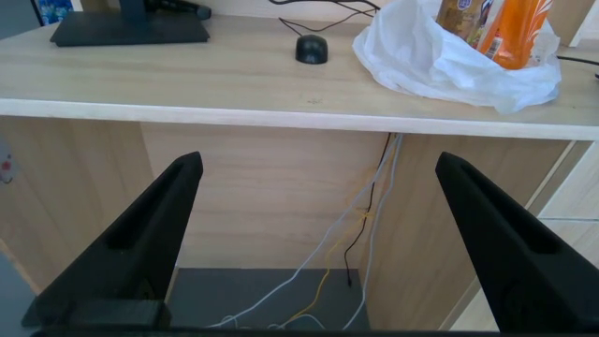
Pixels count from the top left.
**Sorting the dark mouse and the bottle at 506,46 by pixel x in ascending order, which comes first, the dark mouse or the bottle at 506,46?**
the dark mouse

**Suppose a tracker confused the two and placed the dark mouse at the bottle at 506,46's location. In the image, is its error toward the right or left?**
right

